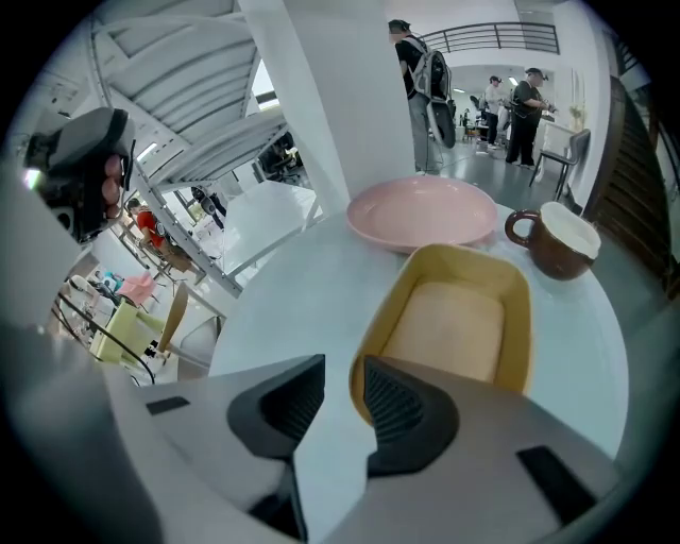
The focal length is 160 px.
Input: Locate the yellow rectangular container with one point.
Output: (x=452, y=325)
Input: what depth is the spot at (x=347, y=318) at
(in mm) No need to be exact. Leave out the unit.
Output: 189
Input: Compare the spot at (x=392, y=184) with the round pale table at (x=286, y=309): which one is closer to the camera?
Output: round pale table at (x=286, y=309)
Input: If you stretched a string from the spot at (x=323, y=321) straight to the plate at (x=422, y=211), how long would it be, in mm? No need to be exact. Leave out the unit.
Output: 266
